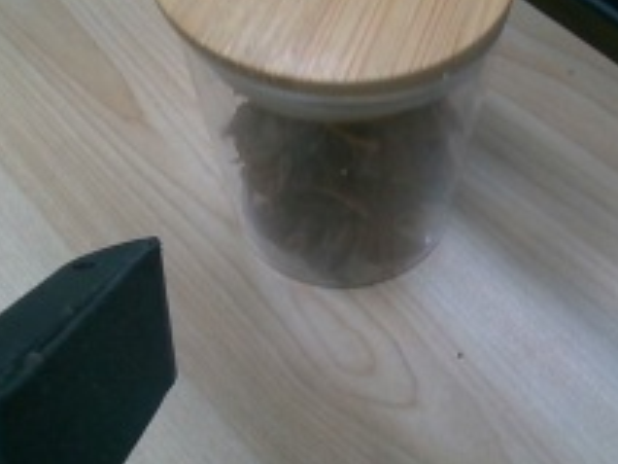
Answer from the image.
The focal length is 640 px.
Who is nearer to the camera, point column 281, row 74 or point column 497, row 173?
Point column 281, row 74.
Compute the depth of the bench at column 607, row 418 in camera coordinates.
15.4 cm.
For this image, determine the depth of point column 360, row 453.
15.6 cm.
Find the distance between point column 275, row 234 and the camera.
16.3 cm.
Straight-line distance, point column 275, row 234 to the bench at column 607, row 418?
9.7 cm.
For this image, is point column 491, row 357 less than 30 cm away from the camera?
Yes.
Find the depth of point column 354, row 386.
16.3 cm.
